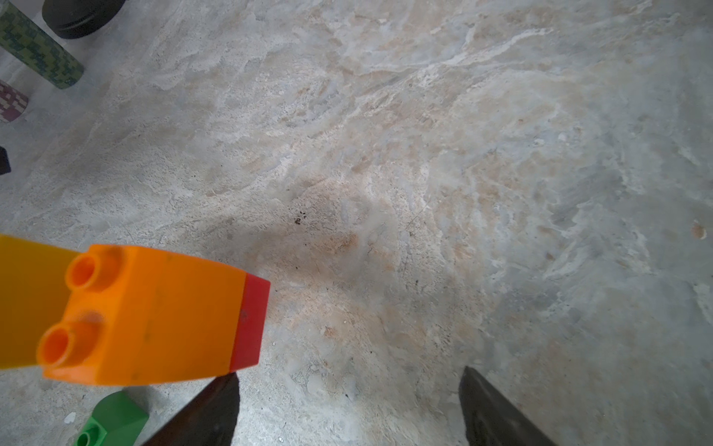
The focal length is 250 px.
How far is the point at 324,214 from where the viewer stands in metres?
0.205

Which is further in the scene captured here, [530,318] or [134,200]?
[134,200]

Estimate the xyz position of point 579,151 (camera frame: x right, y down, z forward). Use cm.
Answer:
(17.6, -6.0, 18.8)

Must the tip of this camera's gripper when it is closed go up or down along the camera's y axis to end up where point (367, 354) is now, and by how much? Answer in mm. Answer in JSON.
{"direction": "down", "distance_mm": 23}

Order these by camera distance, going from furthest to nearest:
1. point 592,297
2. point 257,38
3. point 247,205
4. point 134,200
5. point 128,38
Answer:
point 128,38, point 257,38, point 134,200, point 247,205, point 592,297

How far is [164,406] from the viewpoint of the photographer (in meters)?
0.180

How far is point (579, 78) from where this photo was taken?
0.676 feet

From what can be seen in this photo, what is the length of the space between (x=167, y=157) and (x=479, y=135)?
29.3 cm

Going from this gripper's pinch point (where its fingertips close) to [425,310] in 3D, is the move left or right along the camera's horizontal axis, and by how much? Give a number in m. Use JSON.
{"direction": "right", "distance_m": 0.054}

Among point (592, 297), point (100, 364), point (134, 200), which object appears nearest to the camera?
point (100, 364)

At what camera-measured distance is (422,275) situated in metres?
0.179

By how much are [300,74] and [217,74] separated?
9.8 cm

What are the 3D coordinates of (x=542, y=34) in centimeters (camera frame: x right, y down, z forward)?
(17.7, -17.0, 22.5)

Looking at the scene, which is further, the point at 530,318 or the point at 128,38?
the point at 128,38

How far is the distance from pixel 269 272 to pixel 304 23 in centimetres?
26.3

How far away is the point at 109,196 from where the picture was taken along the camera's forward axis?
0.249 m

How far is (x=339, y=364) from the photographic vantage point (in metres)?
0.169

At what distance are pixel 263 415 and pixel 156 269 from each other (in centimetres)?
13.7

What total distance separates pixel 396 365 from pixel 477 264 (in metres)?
0.085

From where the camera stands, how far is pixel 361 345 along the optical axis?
17.1 cm

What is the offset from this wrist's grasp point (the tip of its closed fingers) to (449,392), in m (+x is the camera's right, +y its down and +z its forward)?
(0.064, 0.039, 0.060)

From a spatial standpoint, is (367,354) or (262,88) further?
(262,88)

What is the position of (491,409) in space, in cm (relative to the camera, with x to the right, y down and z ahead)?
(4.3, 4.7, 7.3)

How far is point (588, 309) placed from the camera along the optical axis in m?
0.157

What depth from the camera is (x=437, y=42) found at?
0.241 metres

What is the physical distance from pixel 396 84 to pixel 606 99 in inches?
6.51

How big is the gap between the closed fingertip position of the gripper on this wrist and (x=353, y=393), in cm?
8.1
